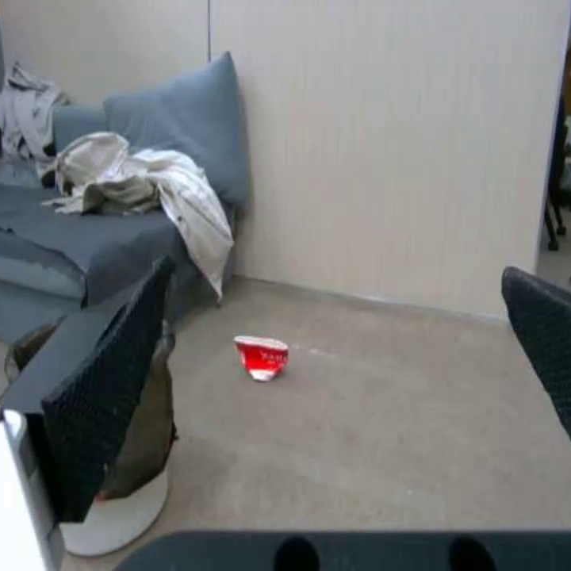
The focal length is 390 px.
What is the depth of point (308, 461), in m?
0.813
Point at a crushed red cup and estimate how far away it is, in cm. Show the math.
Pixel: (262, 358)
Edge pixels: (240, 359), (288, 359)
Span in the image = 288 - 240 = 48 px
Actual span ≈ 13.3 cm
Distance = focal length * actual span / span in the image = 390 * 13.3 / 48 = 108.1 cm
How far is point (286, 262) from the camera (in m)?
1.657
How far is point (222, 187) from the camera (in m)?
1.521
